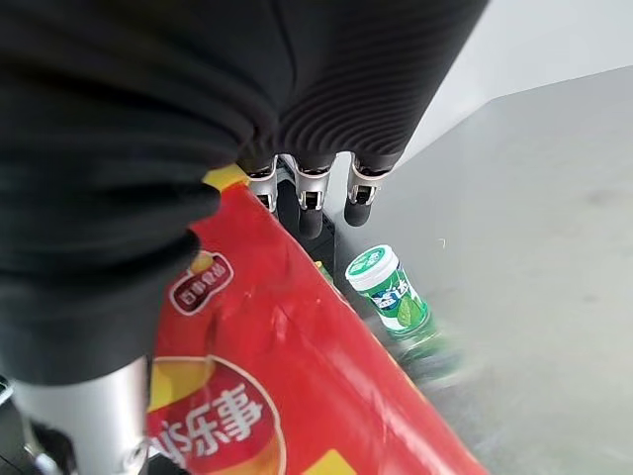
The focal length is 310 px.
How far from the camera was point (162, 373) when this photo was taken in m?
0.092

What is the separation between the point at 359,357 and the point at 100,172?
3.70 inches

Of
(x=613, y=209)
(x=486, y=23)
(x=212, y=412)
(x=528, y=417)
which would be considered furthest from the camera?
(x=486, y=23)

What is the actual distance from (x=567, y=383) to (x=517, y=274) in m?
0.124

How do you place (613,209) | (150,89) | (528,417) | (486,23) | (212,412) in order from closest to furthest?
1. (150,89)
2. (212,412)
3. (528,417)
4. (613,209)
5. (486,23)

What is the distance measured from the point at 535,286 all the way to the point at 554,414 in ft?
0.403

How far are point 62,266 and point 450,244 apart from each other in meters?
0.426

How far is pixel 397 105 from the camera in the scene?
2.73 inches

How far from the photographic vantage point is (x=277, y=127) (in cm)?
7.8

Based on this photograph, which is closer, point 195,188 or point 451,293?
point 195,188

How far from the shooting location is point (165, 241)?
0.063 metres

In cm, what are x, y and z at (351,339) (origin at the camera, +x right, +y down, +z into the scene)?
(1.8, 3.1, 10.9)

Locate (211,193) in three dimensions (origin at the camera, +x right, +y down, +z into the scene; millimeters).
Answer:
(-20, -13, 70)

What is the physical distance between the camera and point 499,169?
1.623 feet

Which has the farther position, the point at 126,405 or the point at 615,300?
the point at 615,300

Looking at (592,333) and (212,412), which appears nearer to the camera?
(212,412)

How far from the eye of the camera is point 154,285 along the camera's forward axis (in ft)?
0.204

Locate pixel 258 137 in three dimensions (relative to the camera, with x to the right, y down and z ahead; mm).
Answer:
(-11, -29, 79)

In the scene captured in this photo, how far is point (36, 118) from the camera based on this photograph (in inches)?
1.54

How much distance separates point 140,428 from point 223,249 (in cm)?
5.4

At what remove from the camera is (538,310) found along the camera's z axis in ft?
0.848

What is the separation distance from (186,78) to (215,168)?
0.027 m

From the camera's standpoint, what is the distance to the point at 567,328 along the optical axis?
0.231 m
